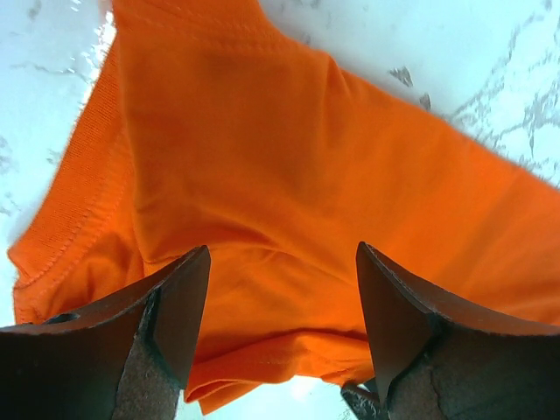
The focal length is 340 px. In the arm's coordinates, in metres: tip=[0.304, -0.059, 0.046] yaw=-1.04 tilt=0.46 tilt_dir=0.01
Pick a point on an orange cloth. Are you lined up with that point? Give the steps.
Orange cloth: pixel (289, 166)
Spot straight below the gripper: (271, 231)
Offset right in the image ≈ 0.008 m
Offset up in the image ≈ 0.034 m
Image right, in the arm's axes = (cos(yaw), sin(yaw)) = (cos(-1.04), sin(-1.04)) = (0.506, -0.862)
Image up, in the arm's axes = (-sin(yaw), cos(yaw)) = (0.862, 0.506)
Move = offset right * image right + offset up * image up = 0.008 * (0.506, -0.862) + 0.034 * (0.862, 0.506) = (0.033, 0.010) m
Goal = tip + move = (0.304, -0.059) + (0.033, 0.010) = (0.337, -0.049) m
Length of the move = sqrt(0.033^2 + 0.010^2) = 0.034 m
Lined up (within 0.02 m)? 0.034 >= 0.02, so no
